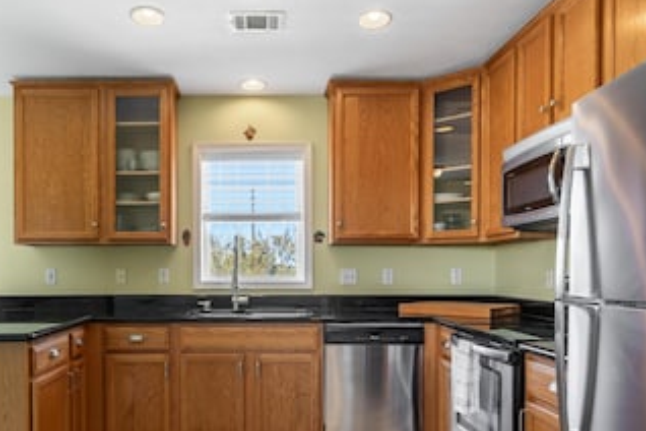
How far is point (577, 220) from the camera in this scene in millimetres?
1582

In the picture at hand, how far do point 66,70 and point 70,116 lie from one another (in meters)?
0.29

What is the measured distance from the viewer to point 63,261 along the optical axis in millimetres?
3783

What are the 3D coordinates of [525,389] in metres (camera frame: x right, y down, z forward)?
(0.81, 0.72, 2.29)

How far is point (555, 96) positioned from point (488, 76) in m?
0.87

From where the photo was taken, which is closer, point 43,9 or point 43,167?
point 43,9

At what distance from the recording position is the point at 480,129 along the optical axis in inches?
142

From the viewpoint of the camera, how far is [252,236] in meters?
4.01

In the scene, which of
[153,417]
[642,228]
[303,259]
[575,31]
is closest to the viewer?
[642,228]

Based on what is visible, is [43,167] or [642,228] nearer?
[642,228]

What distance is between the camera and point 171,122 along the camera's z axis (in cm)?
372

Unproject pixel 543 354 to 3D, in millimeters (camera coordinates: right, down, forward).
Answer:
(821, 537, 2148)

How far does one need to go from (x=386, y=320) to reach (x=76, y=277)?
2.21 meters

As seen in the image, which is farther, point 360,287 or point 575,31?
point 360,287

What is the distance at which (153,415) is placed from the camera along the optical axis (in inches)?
126

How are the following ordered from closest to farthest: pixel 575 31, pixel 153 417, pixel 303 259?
pixel 575 31 → pixel 153 417 → pixel 303 259

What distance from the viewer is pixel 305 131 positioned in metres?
4.10

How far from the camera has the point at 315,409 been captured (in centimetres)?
332

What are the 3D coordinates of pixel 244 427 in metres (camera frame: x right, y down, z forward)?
(-0.49, 1.32, 3.26)

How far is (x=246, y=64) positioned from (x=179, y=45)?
0.46 m

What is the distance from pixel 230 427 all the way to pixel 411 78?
2.55 metres

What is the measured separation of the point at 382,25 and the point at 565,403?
2.12 meters

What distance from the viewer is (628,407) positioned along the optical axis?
52.3 inches
